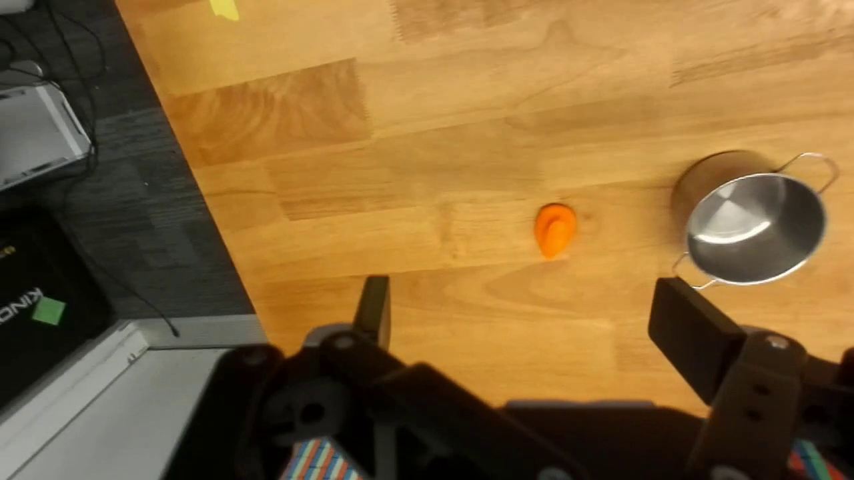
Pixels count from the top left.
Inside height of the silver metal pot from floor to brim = 0.060m
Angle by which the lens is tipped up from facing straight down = 32 degrees
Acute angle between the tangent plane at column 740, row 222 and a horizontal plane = 3 degrees
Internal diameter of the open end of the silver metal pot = 0.092m
